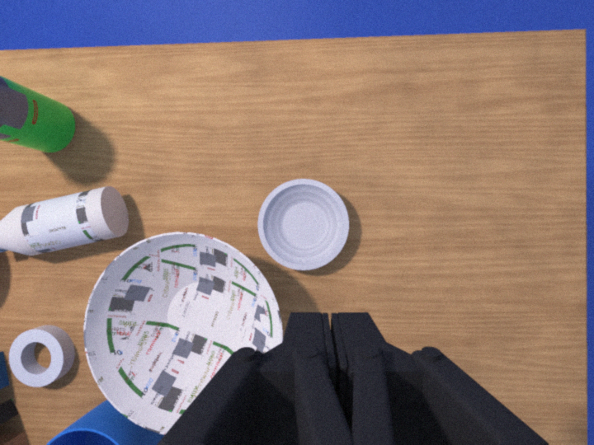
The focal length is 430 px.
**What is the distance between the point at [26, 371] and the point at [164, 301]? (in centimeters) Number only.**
15.3

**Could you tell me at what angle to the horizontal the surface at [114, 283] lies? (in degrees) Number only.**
58

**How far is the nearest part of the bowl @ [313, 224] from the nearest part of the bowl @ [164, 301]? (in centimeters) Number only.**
2.9

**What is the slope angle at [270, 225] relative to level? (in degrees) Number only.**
45

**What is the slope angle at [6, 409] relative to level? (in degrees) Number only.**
90

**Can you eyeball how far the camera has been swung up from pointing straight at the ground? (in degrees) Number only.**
5

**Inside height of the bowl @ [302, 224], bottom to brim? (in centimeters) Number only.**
1.6

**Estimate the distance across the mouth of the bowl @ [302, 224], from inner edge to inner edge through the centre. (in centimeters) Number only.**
7.5

